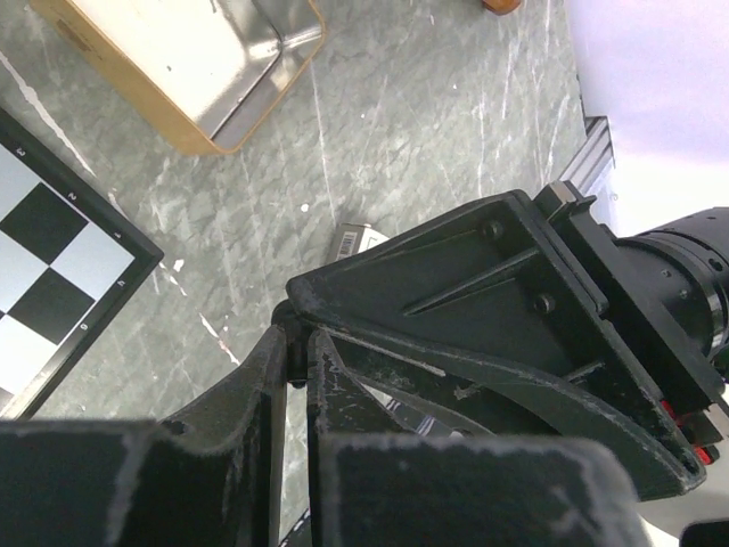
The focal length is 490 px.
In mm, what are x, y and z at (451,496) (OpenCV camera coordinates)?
(6, 14, 32)

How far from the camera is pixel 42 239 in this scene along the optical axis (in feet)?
0.799

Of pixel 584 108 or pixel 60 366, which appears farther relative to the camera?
pixel 584 108

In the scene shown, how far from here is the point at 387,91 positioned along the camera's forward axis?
435 millimetres

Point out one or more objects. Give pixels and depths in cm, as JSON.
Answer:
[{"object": "open tan tin", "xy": [193, 57], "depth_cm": 30.3}]

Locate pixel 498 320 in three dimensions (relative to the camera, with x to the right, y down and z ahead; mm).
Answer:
(42, 15, 161)

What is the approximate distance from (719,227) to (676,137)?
618 mm

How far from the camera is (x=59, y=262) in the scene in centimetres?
25.1

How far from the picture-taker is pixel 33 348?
0.811 ft

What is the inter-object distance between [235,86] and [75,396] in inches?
8.79

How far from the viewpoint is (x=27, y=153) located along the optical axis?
233 mm

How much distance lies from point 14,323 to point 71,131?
0.109 meters

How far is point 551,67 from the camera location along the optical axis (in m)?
0.636

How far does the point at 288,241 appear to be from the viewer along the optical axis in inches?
14.98

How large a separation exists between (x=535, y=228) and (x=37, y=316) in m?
0.247

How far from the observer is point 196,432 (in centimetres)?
6.9

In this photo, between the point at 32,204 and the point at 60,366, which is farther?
the point at 60,366

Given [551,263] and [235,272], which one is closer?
[551,263]
